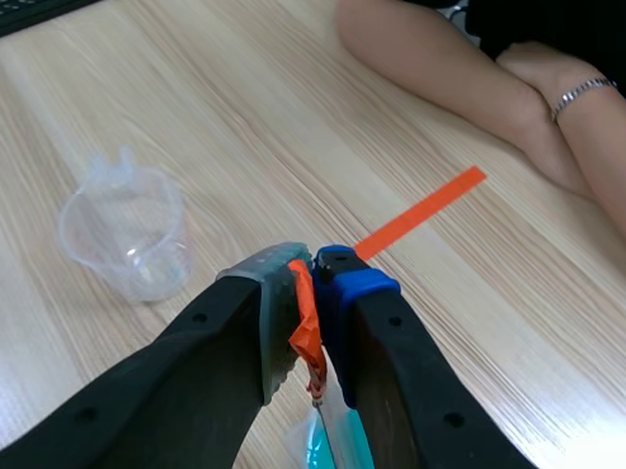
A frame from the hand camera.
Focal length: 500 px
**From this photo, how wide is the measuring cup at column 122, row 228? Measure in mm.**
About 107mm

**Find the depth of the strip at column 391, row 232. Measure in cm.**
About 48.0cm

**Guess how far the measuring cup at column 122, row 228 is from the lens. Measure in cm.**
About 47.5cm

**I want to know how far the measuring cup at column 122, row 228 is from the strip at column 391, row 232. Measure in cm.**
About 25.9cm

